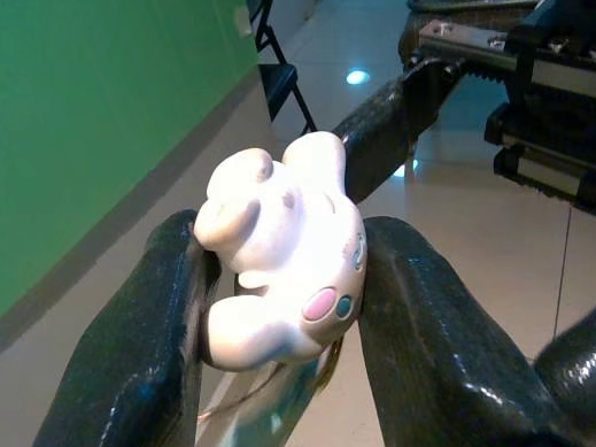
### How far is the white plush-style animal charm from me, looking through this camera?
8.4 cm

### Set the gripper width for the white plush-style animal charm: how wide is it?
2.7 cm

